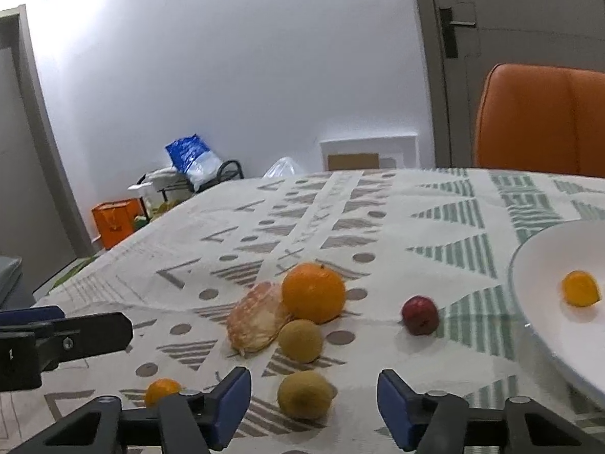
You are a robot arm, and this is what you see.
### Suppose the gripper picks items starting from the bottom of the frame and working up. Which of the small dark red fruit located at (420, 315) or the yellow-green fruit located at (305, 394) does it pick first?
the yellow-green fruit

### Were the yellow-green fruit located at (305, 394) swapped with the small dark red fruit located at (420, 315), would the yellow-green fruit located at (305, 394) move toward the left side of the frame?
no

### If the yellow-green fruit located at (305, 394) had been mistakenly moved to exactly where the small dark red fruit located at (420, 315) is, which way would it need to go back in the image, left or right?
left

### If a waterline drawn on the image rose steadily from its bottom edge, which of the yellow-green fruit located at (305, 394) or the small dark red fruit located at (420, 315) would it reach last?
the small dark red fruit

